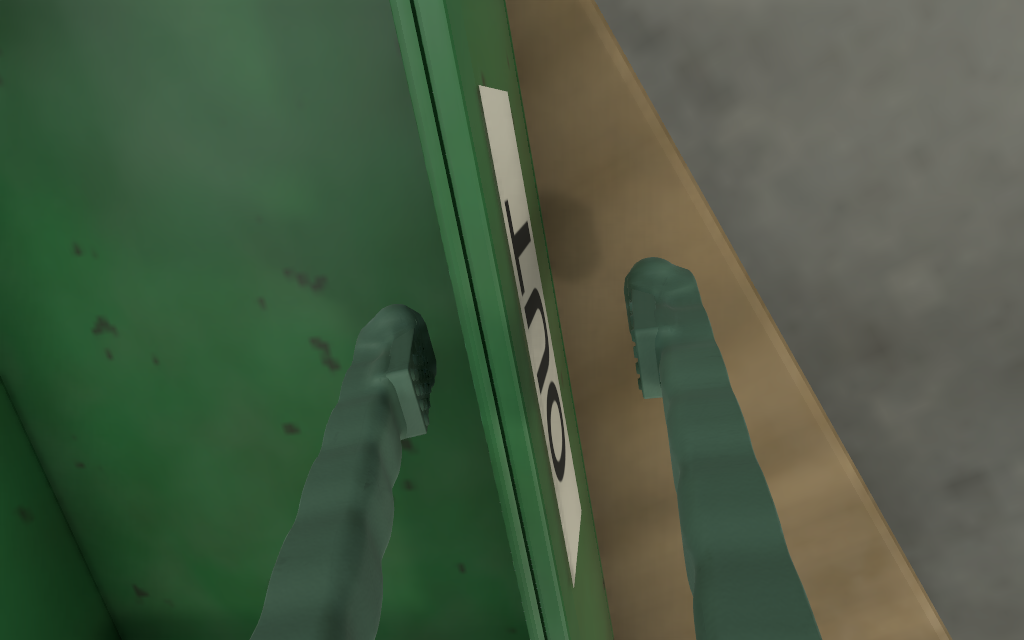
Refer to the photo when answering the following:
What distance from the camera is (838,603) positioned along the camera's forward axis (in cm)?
22.6

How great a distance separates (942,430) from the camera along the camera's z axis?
1053 mm

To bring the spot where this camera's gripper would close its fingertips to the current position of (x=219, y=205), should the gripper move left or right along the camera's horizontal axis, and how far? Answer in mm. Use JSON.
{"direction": "left", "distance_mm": 107}

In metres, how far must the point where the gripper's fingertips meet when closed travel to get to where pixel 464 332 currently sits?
0.066

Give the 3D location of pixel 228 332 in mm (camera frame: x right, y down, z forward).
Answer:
(-107, 5, 229)

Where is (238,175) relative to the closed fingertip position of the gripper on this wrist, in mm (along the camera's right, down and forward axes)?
(-99, -51, 35)

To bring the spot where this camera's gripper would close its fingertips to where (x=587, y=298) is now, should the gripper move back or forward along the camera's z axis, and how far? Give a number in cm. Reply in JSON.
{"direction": "forward", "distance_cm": 3.2}

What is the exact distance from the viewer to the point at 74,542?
0.276 metres

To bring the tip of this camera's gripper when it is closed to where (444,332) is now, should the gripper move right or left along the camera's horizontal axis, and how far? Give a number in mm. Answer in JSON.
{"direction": "left", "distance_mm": 28}

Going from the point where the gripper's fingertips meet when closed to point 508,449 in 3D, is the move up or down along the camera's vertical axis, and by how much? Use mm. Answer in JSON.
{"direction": "down", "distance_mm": 23}

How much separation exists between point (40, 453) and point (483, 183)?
27.1cm

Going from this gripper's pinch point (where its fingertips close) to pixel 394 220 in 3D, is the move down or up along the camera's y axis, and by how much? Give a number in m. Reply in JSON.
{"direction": "up", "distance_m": 0.035}

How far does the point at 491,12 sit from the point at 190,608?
28.4cm

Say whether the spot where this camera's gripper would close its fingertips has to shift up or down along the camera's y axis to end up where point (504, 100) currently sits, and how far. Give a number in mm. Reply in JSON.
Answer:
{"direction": "up", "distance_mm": 57}

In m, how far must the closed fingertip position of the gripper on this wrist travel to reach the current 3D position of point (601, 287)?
0.042

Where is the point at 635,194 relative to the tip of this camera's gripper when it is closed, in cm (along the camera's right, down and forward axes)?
(3.5, -4.1, 1.9)

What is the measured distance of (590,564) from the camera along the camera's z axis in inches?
8.12

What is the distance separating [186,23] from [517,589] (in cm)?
23.6

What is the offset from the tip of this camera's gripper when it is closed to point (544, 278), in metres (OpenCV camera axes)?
(0.006, -0.014, 0.013)

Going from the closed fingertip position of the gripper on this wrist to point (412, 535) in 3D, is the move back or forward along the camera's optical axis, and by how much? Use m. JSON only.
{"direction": "forward", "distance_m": 0.071}
